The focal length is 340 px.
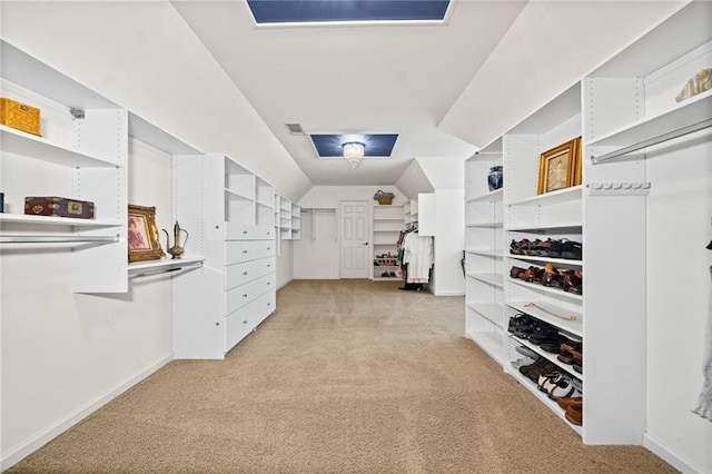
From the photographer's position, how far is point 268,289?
14.5 feet

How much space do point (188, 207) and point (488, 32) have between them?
2693mm

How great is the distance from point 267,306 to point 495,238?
2.84 metres

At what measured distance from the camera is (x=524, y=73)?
252 centimetres

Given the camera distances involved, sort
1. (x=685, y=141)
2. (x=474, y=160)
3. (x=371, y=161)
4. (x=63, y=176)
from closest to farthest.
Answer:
(x=685, y=141), (x=63, y=176), (x=474, y=160), (x=371, y=161)

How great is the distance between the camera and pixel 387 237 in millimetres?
8711

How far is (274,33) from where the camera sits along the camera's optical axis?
228 centimetres

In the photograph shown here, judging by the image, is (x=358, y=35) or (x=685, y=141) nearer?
(x=685, y=141)

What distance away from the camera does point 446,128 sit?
13.6 feet

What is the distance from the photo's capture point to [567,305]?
8.10 feet

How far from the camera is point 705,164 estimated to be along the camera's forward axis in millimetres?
1457

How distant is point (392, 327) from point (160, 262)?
2.56m

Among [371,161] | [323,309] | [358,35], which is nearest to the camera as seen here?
[358,35]

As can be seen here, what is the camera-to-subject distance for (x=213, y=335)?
2959 mm

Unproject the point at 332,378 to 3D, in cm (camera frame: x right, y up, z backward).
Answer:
(-18, -106, -254)

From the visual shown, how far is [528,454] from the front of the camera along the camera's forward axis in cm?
167

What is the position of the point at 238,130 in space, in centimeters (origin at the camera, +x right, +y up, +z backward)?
(-128, 116, -373)

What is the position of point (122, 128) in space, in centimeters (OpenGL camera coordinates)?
(-128, 60, -188)

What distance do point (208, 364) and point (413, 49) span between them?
9.65 feet

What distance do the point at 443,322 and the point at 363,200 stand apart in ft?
15.9

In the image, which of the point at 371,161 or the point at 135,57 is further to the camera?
the point at 371,161

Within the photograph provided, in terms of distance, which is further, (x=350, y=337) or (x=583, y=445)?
(x=350, y=337)

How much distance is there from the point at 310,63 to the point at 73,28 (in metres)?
1.49
